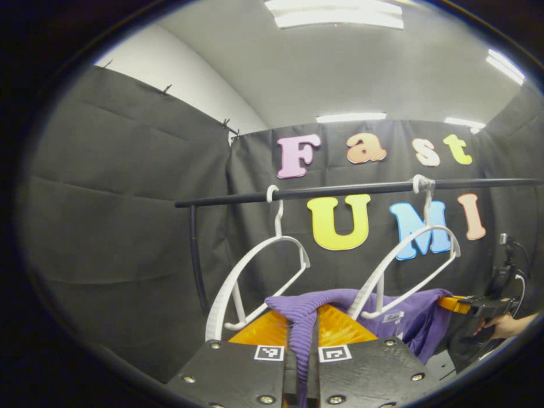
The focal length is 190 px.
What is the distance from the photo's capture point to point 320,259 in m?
0.862

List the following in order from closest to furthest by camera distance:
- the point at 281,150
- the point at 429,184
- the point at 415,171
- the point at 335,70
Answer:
the point at 429,184, the point at 415,171, the point at 281,150, the point at 335,70

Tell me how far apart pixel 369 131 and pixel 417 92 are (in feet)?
5.399

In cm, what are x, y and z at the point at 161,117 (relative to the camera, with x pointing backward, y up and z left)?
(-80.5, 54.6, 64.9)

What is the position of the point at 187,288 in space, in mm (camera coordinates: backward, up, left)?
(-820, -503, 468)

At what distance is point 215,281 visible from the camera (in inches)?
37.54

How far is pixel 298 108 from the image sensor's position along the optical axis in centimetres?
247.4

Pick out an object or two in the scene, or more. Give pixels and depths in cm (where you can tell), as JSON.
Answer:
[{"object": "bare white hanger", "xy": [413, 261]}, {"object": "purple knitted garment", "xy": [408, 319]}, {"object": "black rail", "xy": [355, 189], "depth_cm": 26.9}]

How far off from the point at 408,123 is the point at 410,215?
77.7 cm

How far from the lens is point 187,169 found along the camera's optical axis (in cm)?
97.7

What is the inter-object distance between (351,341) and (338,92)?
2.700 m

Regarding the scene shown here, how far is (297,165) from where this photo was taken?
110.6cm

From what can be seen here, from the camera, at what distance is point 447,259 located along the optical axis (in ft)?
1.798

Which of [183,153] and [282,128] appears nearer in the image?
[183,153]

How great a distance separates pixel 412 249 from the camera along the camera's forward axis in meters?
0.634

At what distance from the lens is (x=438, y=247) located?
1.969 feet

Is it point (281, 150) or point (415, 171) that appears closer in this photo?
point (415, 171)

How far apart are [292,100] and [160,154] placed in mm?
2208
